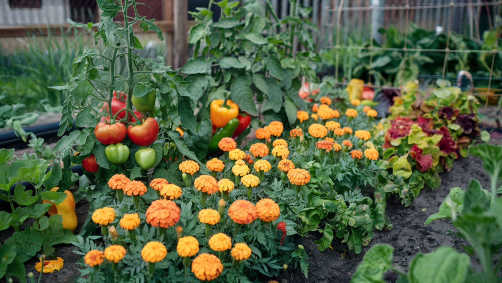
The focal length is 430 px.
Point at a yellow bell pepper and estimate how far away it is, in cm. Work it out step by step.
Pixel: (64, 210)
Endpoints: (54, 186), (74, 230)
Size in pixels = sqrt((74 - 54)^2 + (230 - 186)^2) = 48 px
Real size: about 9.3 cm
Distance = focal length * real size / size in pixels = 430 * 9.3 / 48 = 83.3 cm
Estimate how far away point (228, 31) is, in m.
1.138
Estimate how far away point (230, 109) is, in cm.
109.9
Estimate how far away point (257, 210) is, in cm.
70.4
